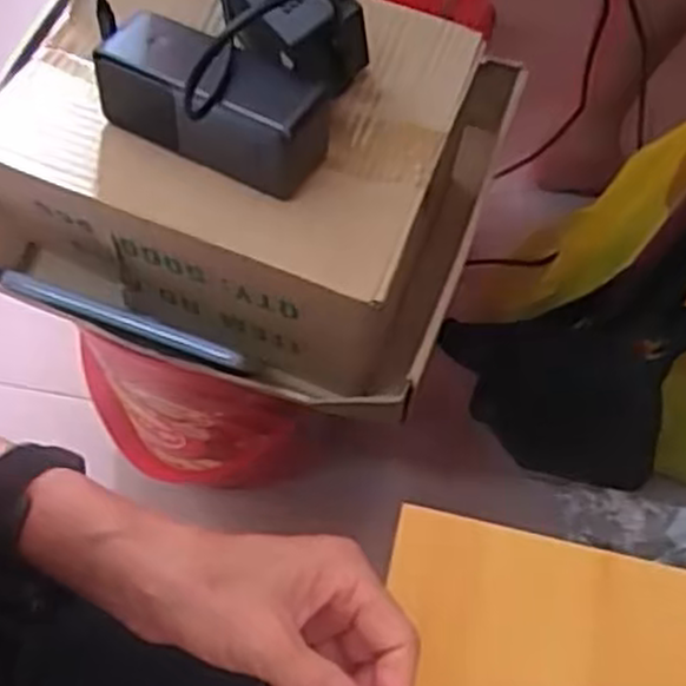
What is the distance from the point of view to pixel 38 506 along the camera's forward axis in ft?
1.168

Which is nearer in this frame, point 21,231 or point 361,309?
point 361,309

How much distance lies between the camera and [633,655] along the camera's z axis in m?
0.440

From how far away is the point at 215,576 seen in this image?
1.105 feet

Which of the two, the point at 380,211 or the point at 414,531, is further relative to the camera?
the point at 380,211

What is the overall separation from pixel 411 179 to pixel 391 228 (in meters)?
0.037

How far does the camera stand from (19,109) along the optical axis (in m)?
0.548

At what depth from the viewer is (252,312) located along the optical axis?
22.67 inches

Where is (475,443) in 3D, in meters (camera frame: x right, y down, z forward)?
(0.131, 0.100, 0.924)

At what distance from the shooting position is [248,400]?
0.720m

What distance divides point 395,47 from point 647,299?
0.269 metres

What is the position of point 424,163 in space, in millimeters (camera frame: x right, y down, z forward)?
(47, -103, 541)

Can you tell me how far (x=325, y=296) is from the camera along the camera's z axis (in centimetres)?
51.7

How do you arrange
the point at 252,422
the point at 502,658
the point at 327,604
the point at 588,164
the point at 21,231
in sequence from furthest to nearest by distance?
the point at 588,164 > the point at 252,422 > the point at 21,231 > the point at 502,658 > the point at 327,604

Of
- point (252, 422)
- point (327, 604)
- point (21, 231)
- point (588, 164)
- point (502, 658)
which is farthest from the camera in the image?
point (588, 164)

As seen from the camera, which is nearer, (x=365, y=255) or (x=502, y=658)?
(x=502, y=658)

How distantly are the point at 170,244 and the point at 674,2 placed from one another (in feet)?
1.922

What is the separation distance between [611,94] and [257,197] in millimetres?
578

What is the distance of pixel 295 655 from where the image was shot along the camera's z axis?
329 millimetres

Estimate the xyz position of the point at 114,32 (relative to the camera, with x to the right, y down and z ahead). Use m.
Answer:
(-0.124, -0.169, 0.517)

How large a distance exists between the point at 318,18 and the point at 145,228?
0.148 meters

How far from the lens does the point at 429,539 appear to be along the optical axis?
0.456 metres

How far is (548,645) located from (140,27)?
0.384 metres
